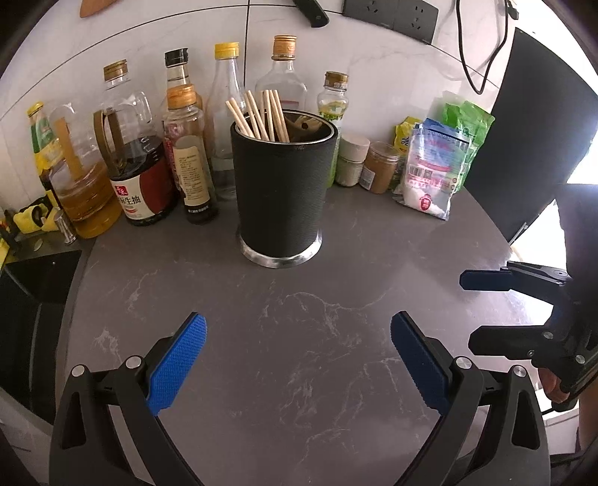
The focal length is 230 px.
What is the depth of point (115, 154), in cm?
21.6
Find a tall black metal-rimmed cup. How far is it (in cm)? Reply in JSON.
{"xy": [281, 179], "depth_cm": 19.6}
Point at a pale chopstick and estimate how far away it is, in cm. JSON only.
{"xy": [250, 95], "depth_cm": 19.1}
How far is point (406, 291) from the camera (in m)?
0.282
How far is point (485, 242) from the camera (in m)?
0.369
